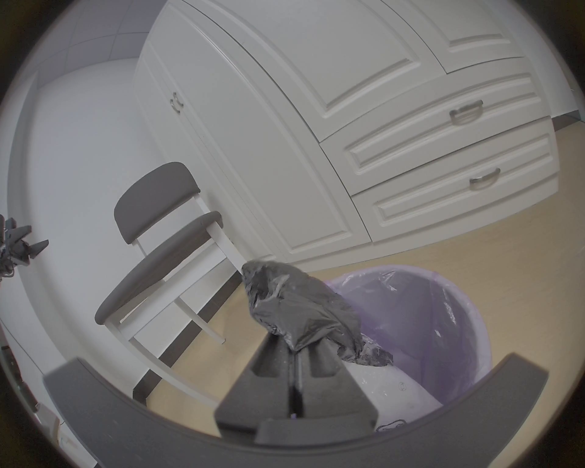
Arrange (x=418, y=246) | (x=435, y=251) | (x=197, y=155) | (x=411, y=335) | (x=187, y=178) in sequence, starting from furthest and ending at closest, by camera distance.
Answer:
(x=197, y=155), (x=187, y=178), (x=418, y=246), (x=435, y=251), (x=411, y=335)

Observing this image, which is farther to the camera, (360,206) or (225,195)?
(225,195)

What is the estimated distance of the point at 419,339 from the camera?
143mm

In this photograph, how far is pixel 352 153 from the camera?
15.21 inches

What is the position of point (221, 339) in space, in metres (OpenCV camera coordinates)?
(-0.327, 0.488, 0.616)

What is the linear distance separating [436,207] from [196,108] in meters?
0.95

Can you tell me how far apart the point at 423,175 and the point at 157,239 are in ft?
4.33

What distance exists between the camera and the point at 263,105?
404mm

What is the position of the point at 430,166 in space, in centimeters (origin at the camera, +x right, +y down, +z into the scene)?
(35.8, -17.6, 30.9)

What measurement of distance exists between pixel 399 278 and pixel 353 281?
0.204 ft

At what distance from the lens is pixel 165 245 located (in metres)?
0.24

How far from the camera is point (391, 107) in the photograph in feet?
0.91

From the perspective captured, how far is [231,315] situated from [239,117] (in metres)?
0.95

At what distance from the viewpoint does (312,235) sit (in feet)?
1.99

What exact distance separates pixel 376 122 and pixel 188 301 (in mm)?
1250

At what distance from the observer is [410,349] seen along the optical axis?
15.4cm

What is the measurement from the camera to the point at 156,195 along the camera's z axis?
0.50 meters

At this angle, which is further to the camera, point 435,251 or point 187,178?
point 187,178

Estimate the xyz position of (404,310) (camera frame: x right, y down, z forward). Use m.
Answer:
(0.145, 0.098, 0.165)

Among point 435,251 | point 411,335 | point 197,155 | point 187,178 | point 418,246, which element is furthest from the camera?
point 197,155

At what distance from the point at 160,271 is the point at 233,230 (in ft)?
1.96

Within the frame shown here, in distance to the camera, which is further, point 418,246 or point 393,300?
point 418,246

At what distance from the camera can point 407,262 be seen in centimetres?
43.7
